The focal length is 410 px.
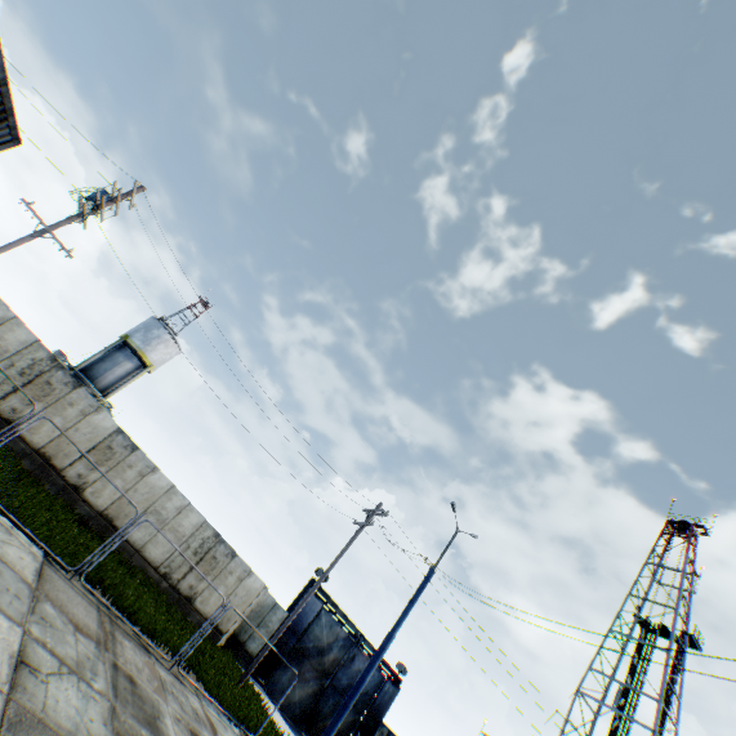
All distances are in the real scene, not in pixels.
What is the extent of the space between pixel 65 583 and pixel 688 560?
50615mm

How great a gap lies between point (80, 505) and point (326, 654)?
1846 cm

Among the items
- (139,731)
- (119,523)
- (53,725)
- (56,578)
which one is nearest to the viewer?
(53,725)

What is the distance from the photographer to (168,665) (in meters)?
11.5

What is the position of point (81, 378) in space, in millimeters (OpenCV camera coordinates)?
(-22842, 799, 31786)

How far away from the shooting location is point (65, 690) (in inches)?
238

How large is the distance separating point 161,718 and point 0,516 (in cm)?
605

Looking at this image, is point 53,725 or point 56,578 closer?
point 53,725

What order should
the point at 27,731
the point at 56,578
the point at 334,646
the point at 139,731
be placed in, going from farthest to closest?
the point at 334,646
the point at 56,578
the point at 139,731
the point at 27,731

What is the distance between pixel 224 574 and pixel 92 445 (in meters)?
8.92

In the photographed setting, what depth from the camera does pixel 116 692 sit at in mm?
7423

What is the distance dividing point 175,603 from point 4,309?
14894mm

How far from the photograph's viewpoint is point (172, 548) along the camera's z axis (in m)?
19.0

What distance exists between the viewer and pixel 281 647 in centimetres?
2483

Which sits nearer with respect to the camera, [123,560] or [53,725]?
[53,725]

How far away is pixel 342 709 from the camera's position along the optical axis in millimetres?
13194

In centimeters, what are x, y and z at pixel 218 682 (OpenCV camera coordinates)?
(-540, 1123, 1447)

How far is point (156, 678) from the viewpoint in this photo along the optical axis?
9.83m

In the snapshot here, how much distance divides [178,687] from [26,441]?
12.0 m

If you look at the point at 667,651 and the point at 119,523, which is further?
the point at 667,651

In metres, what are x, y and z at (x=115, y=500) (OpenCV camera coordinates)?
(-11.35, 5.92, 17.92)

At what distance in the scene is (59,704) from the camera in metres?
5.64

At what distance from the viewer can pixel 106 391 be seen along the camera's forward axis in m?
33.5
